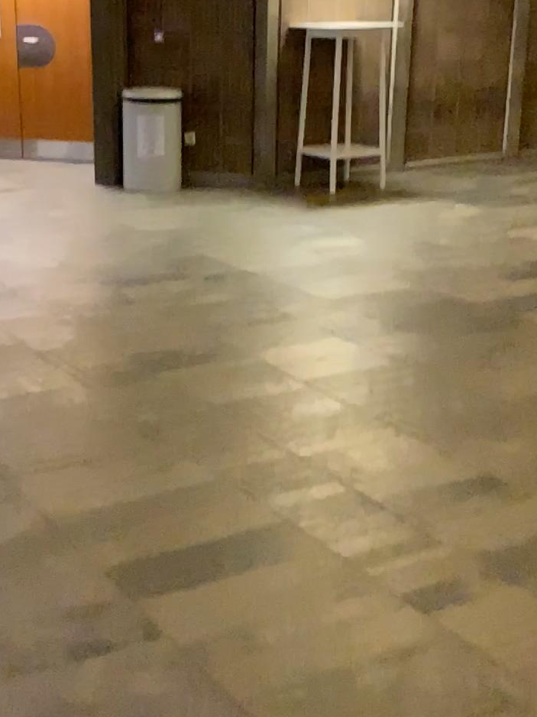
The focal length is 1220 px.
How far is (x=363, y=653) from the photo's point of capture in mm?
2818

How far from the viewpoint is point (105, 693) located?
2.63 metres

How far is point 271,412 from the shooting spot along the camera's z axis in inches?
170

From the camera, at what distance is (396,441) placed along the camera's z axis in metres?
4.09

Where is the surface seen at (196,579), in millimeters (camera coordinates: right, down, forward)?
(-186, 571, 3140)

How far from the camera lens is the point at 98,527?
134 inches

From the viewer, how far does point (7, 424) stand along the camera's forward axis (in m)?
4.14

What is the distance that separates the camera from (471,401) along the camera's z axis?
14.6 feet

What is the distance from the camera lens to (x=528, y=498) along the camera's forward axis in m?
3.67

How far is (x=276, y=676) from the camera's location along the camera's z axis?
2.71 meters
